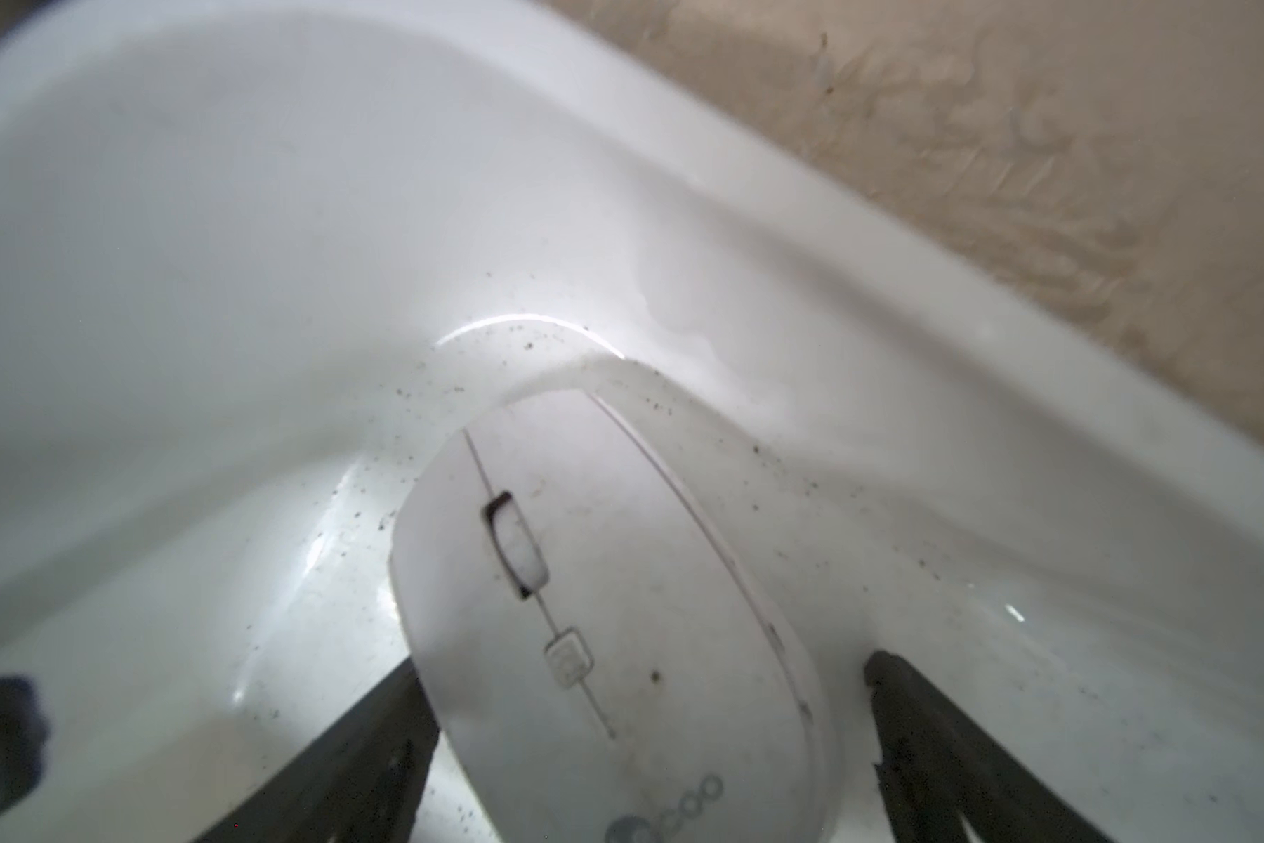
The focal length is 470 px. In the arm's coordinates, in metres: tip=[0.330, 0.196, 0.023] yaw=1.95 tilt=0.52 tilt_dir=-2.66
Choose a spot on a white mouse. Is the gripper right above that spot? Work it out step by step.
White mouse: pixel (621, 680)
Spot straight below the gripper: (655, 687)
Offset right in the picture ≈ -0.003 m
Offset up in the picture ≈ 0.013 m
Picture right, in the arm's axes = (cos(yaw), sin(yaw)) = (cos(1.95), sin(1.95)) = (-0.370, 0.929)
Picture up, in the arm's axes = (-sin(yaw), cos(yaw)) = (-0.929, -0.370)
Move = offset right × picture right + offset up × picture up = -0.003 × (-0.370, 0.929) + 0.013 × (-0.929, -0.370) = (-0.011, -0.008) m
New position = tip + move = (0.330, 0.196) + (-0.011, -0.008) = (0.319, 0.188) m
Distance to move = √((-0.011)² + (-0.008)²) = 0.014 m
Lined up (within 0.02 m)? 0.014 < 0.02, so yes
